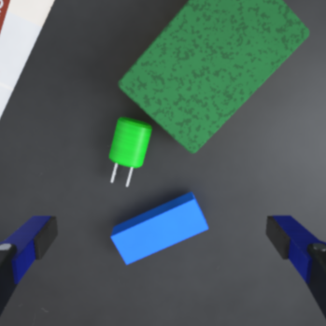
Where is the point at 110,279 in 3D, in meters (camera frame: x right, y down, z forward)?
(-0.049, 0.108, 0.291)

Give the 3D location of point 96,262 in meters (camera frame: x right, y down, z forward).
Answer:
(-0.061, 0.092, 0.286)

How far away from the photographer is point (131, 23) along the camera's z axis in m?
0.24

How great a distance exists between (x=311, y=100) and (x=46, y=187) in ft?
0.76

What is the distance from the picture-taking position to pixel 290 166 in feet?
0.88

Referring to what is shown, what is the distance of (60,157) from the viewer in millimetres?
261

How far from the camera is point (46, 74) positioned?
0.802 ft

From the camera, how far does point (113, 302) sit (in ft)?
0.97

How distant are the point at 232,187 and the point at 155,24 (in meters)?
0.15

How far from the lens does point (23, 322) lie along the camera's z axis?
30.1cm

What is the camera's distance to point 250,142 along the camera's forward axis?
10.28 inches

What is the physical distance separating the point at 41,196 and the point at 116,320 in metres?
0.14

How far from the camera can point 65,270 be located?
28.8cm

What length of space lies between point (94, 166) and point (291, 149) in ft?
0.55

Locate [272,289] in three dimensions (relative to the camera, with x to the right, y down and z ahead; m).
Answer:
(0.104, 0.119, 0.297)

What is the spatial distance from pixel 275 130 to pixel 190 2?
4.81 inches

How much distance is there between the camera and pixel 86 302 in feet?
0.97
